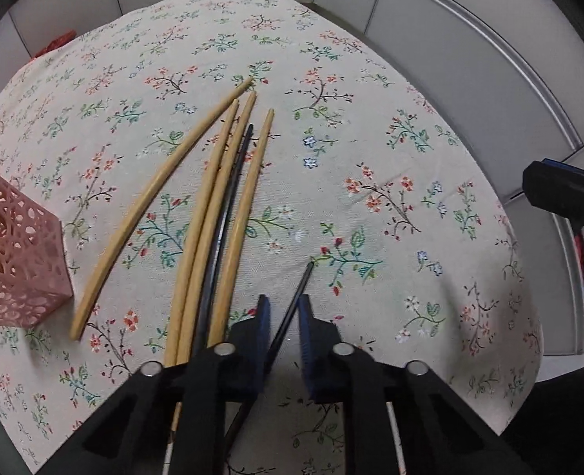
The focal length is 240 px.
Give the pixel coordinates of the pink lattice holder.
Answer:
[19,260]

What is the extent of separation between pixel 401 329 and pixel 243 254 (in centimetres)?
10.2

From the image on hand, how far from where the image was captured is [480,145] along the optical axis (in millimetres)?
483

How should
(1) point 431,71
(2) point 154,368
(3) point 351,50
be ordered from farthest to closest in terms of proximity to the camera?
(1) point 431,71
(3) point 351,50
(2) point 154,368

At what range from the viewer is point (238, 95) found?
16.5cm

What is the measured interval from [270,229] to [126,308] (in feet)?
0.324

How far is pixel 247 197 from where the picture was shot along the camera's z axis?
137 millimetres

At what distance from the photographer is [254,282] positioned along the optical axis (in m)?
0.126

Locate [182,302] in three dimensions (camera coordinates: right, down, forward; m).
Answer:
(-0.058, 0.034, 0.116)

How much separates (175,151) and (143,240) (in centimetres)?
6.3

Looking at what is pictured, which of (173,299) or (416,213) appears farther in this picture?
(416,213)

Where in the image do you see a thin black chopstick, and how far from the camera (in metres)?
[289,311], 0.123 metres

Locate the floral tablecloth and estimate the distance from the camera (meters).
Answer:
[367, 142], 0.162 meters

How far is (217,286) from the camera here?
12.4 centimetres

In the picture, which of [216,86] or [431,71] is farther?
[431,71]

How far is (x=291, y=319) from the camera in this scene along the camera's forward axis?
0.122 metres

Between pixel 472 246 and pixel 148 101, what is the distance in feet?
0.952

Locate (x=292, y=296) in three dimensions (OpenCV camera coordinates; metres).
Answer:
(0.001, 0.031, 0.126)

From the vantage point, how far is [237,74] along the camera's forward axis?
0.571 ft

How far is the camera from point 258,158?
146 millimetres
